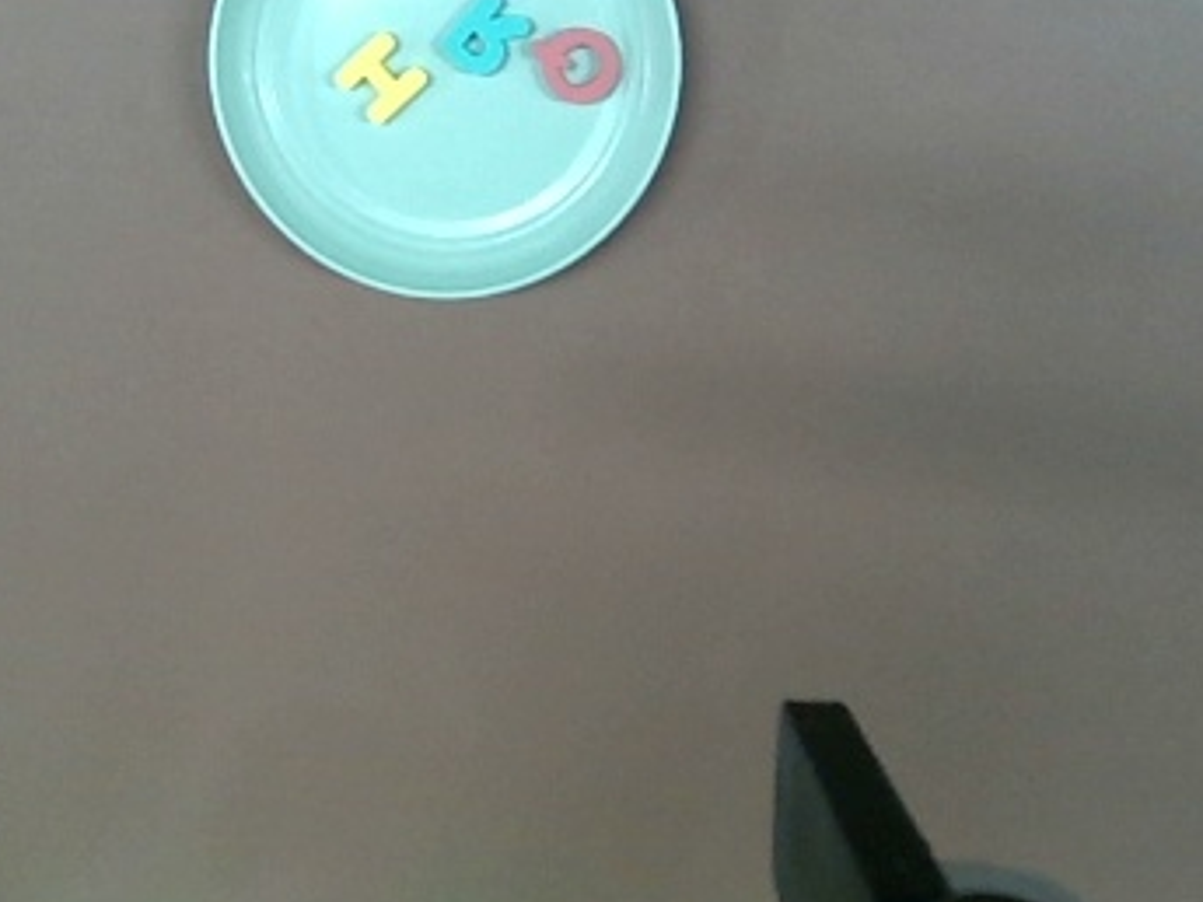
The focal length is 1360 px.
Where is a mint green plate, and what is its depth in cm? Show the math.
Location: (498, 162)
Endpoints: (211, 59), (680, 59)
Apparent span = 680 - 211 = 469 px
Physical span ≈ 19.9 cm
Distance from the camera = focal length * physical span / apparent span = 1360 * 19.9 / 469 = 57.7 cm
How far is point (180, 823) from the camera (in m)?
0.690
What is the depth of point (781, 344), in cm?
61.4
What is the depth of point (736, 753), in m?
0.660
